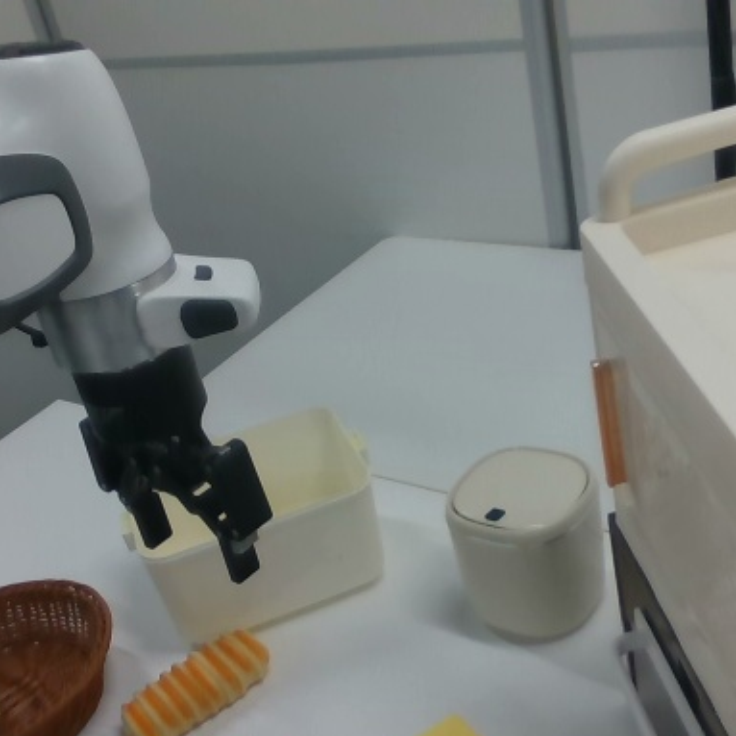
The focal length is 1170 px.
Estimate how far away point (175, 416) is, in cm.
71.2
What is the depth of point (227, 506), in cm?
71.7
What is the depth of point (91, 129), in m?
0.620
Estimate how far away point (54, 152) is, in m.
0.610
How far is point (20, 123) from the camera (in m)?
0.598
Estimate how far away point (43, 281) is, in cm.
60.2
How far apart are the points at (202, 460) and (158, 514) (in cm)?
11.6
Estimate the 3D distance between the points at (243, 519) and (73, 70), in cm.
27.7
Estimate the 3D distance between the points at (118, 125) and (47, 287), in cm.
10.0
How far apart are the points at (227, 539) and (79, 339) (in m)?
0.159
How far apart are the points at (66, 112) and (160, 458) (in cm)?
22.5
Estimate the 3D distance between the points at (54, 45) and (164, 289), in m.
0.141
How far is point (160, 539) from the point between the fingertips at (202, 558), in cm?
4.4
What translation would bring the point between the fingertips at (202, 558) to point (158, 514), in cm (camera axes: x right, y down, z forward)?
-3.4, -2.9, 2.0
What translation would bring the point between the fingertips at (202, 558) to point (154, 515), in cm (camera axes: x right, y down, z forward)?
-3.6, -2.8, 1.8
